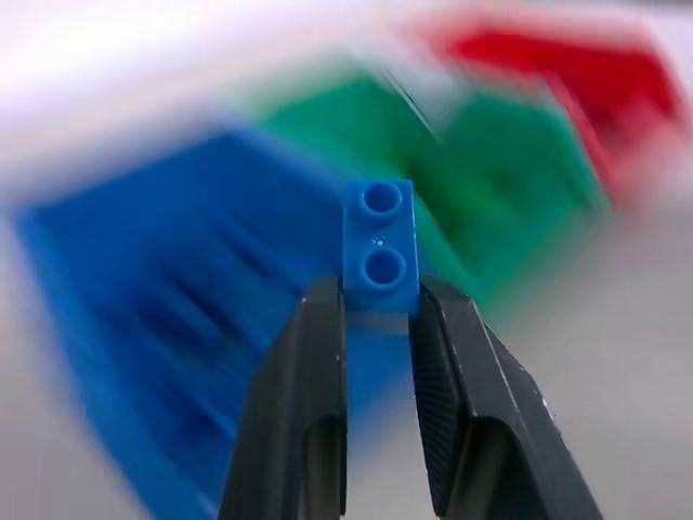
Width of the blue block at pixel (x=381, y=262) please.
Probably around 1.5 cm.
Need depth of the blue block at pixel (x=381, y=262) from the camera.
Close to 8.9 cm.
